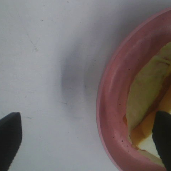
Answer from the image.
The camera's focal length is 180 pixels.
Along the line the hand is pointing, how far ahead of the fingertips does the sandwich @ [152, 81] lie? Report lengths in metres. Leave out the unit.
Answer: 0.073
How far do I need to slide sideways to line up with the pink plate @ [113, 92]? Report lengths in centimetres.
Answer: right by 3.1
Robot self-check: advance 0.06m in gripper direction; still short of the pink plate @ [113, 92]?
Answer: Yes
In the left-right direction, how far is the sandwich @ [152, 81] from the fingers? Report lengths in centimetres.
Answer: right by 7.0
